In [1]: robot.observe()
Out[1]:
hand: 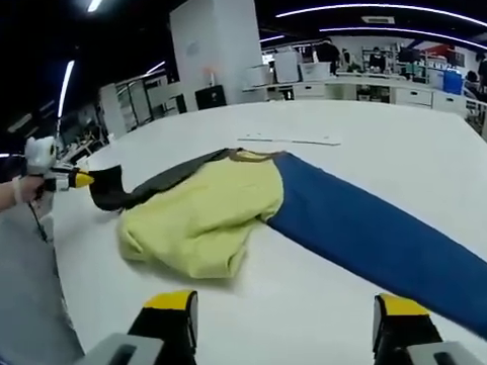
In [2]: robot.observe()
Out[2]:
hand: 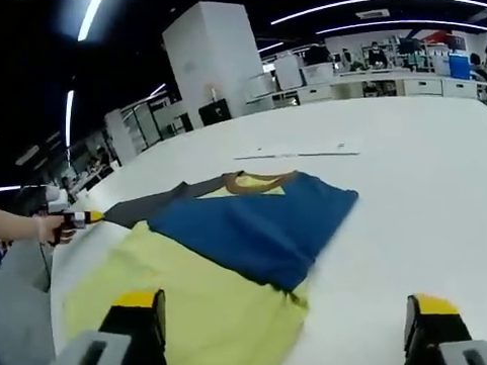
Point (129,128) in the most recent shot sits 5.44 m from the camera.
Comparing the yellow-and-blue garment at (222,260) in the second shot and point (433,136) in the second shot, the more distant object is point (433,136) in the second shot.
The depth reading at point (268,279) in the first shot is 0.19 m.
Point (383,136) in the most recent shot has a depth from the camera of 0.36 m.
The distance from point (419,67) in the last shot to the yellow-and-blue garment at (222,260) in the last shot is 5.84 m.
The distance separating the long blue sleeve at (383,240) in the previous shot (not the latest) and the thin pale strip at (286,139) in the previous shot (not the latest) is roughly 0.39 m.
